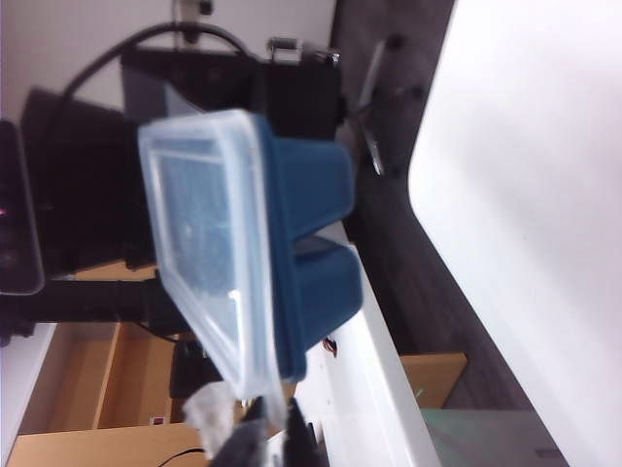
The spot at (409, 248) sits 6.7 ft from the camera.
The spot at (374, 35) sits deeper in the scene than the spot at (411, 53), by 1.5 ft.
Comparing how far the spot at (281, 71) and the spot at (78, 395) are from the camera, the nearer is the spot at (281, 71).
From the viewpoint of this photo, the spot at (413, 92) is 6.5 ft away.
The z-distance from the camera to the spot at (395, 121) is 7.2 ft.
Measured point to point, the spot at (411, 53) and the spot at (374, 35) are 1.8 ft apart.
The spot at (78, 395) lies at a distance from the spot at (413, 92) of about 10.6 ft.
